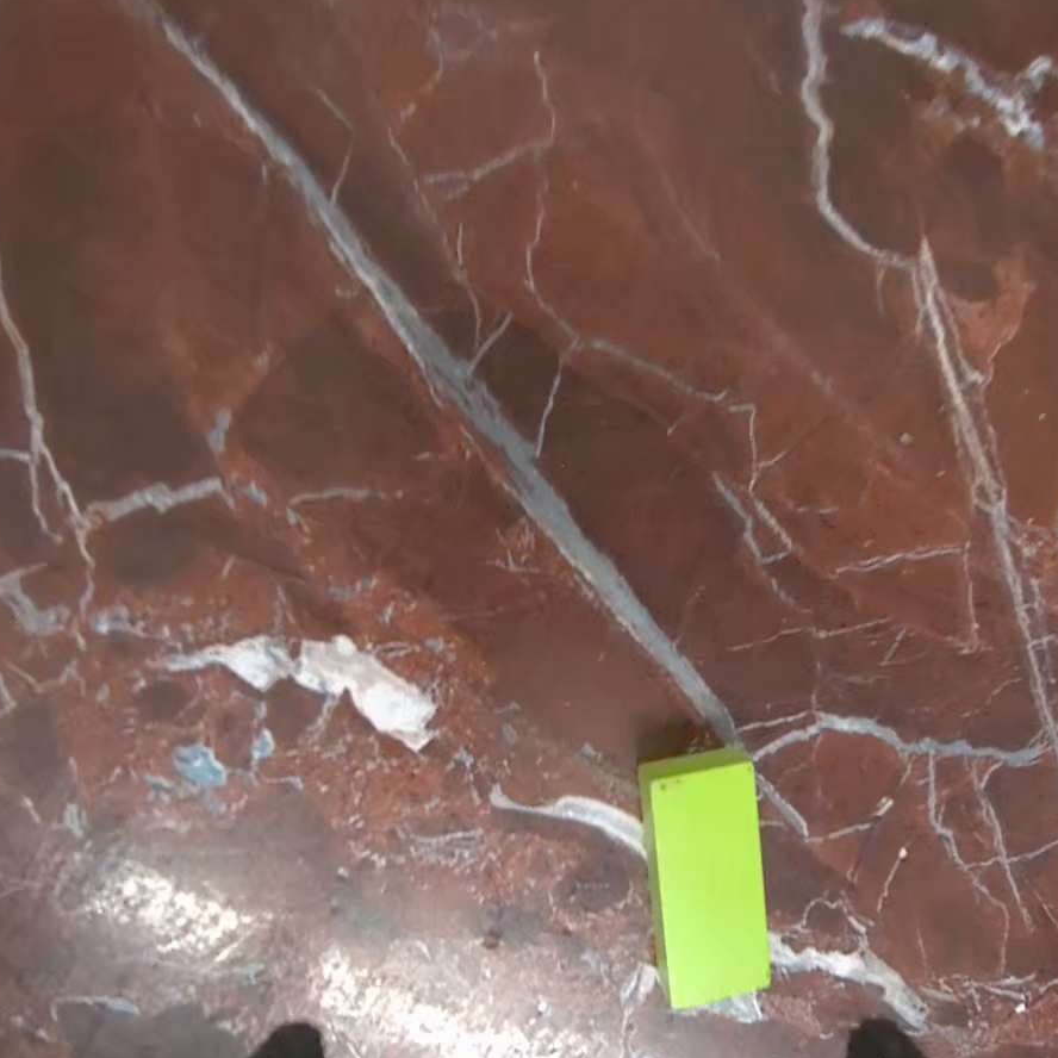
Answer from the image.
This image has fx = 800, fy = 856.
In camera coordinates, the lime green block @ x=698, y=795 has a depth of 17.5 cm.
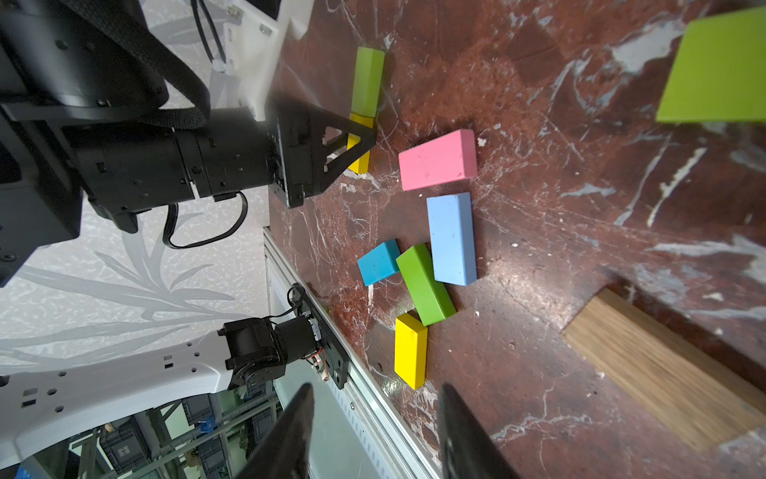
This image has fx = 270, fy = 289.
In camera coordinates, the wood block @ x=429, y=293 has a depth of 21.8 cm.
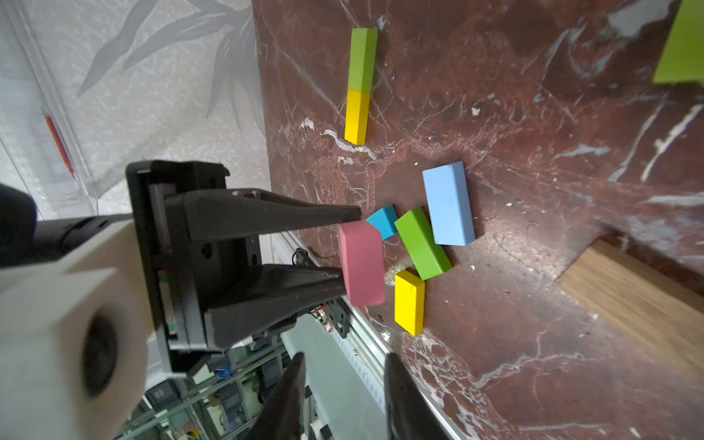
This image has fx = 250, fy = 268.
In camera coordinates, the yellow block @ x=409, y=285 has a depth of 25.6 cm.
